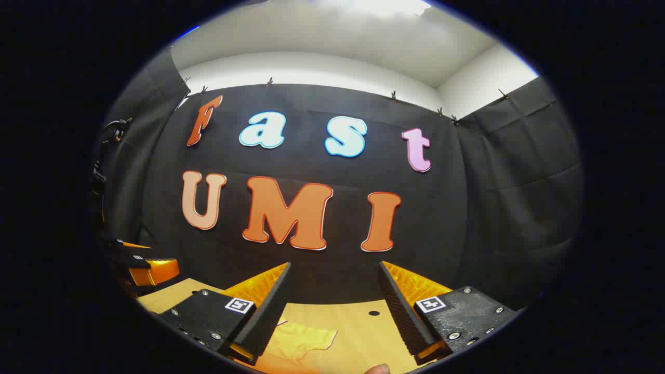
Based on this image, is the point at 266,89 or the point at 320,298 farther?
the point at 266,89

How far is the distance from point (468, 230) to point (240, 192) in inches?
46.74

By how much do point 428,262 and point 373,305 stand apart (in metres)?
0.364

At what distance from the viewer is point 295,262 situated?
0.617 meters

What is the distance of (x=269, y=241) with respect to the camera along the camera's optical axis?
0.607 metres

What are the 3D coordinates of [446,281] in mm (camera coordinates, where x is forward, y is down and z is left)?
(657, 588, -647)

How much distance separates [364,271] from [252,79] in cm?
190.1

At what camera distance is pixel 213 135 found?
0.591m

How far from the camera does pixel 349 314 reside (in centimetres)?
52.0

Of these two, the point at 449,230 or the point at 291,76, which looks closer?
the point at 449,230

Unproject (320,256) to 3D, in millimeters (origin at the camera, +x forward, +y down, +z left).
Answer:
(633, 304, 54)

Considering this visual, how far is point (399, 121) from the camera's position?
78.9 cm

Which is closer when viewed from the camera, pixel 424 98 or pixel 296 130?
pixel 296 130

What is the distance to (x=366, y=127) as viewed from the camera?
2.439ft

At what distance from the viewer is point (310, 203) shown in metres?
0.638

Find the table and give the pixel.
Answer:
(353, 319)

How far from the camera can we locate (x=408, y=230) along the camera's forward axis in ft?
2.243

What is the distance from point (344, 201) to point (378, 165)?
241 millimetres
